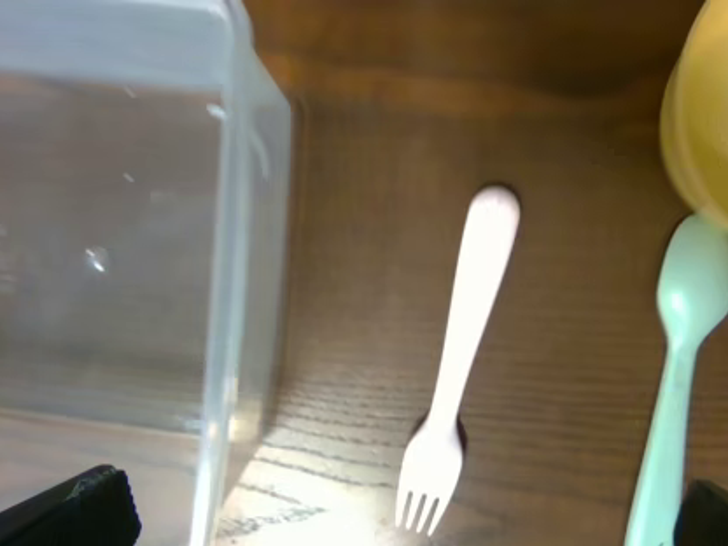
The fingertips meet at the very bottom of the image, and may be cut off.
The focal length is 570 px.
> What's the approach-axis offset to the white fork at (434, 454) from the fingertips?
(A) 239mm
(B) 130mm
(B)
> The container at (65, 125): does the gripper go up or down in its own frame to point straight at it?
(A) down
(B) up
(B)
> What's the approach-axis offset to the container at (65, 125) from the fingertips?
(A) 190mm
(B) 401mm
(A)
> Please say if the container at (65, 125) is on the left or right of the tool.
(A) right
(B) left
(B)
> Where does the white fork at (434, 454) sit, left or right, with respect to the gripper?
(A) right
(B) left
(A)
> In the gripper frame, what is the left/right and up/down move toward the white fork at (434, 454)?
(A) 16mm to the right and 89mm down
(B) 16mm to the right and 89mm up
(A)
